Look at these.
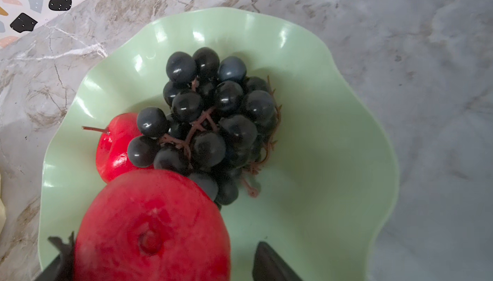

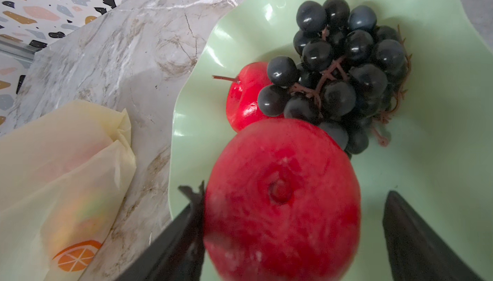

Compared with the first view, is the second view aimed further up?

no

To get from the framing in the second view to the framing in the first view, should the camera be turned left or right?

right

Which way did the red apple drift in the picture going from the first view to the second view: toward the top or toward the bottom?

toward the top

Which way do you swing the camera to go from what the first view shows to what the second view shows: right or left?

left

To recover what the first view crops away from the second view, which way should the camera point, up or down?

down

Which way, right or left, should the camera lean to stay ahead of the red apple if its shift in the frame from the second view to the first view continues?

left

